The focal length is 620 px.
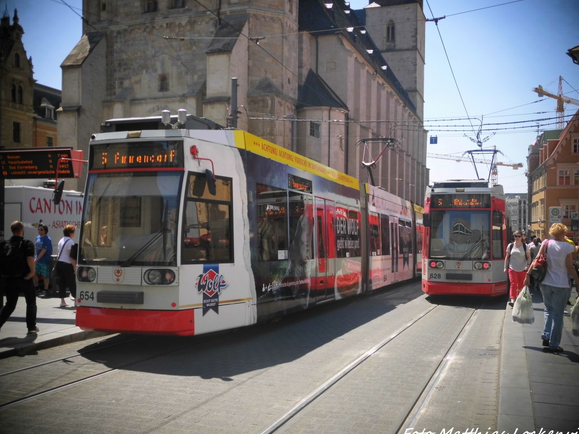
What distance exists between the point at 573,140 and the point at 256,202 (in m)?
33.9

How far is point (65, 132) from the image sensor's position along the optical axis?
3870 centimetres

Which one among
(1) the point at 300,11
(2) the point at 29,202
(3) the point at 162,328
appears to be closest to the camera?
(3) the point at 162,328

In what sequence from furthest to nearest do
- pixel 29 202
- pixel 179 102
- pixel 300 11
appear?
1. pixel 300 11
2. pixel 179 102
3. pixel 29 202

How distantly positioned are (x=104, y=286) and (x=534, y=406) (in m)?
5.53

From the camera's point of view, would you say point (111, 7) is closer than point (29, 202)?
No

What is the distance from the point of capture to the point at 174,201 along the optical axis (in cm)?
824

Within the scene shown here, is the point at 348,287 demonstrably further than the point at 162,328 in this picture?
Yes

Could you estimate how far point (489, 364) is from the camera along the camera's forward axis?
8.15 m

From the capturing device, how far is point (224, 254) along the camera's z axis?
9.00m

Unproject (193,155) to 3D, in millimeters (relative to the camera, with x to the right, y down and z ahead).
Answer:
(-1301, -831, 8479)

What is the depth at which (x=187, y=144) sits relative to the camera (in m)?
8.42

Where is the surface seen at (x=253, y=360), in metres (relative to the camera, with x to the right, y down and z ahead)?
(-0.47, 1.88, 8.15)

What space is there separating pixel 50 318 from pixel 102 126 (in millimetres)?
4233

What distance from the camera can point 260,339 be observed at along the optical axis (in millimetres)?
9989

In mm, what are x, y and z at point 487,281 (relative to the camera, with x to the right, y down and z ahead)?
(4997, 1632, 15689)

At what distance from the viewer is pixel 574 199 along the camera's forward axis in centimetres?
4540

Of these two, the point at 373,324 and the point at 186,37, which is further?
the point at 186,37

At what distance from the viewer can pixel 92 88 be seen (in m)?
39.8

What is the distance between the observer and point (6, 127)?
3271 cm

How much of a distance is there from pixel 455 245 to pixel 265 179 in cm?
744

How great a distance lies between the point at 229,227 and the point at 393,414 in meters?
4.24

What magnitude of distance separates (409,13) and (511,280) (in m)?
65.4
